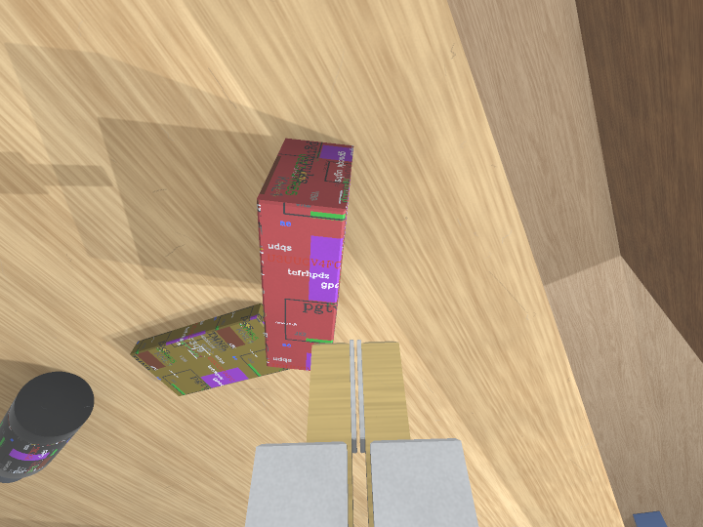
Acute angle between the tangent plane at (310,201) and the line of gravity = 2°
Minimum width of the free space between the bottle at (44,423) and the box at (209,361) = 6.2 cm
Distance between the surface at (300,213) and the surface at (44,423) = 25.4 cm
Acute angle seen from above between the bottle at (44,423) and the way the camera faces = 37°
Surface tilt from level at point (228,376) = 0°
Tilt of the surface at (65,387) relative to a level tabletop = 90°
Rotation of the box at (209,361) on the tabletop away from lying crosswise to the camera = 24°
